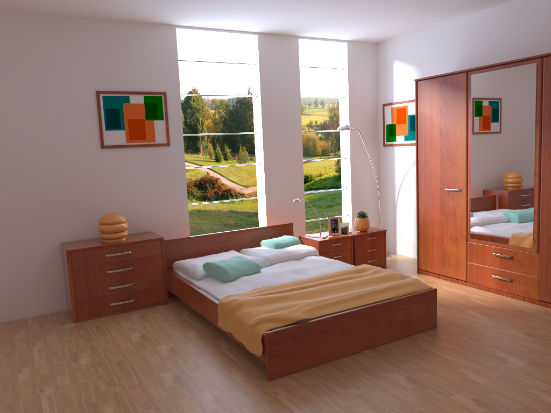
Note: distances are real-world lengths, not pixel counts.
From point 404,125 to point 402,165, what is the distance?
18.7 inches

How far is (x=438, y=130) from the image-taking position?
4.60 meters

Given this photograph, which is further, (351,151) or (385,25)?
(351,151)

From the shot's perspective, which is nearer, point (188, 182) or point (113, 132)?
point (113, 132)

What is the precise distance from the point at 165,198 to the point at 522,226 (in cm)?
322

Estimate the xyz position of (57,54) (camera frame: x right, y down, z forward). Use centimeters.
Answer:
(-188, -131, 412)

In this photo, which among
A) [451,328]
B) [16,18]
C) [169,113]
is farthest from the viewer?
[169,113]

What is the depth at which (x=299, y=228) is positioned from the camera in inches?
217

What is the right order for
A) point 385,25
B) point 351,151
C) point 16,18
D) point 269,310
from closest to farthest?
point 269,310
point 16,18
point 385,25
point 351,151

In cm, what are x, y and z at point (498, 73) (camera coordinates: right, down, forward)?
(186, -111, 399)

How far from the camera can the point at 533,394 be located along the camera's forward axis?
2.55 meters

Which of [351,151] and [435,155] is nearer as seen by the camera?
[435,155]

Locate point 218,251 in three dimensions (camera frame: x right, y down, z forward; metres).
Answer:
(-0.57, 0.45, 4.75)

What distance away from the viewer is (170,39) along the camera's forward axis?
15.1 feet

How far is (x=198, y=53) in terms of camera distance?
689 centimetres

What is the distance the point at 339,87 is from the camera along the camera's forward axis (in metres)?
5.84

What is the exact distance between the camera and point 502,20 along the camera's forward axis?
4.41 metres

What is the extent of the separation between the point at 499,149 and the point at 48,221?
12.9ft

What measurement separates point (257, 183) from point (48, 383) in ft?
10.00

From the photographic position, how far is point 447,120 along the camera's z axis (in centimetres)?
449

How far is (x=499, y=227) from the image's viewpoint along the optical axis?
4.12 metres

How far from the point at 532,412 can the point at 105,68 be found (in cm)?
411

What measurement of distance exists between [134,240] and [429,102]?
3076 millimetres
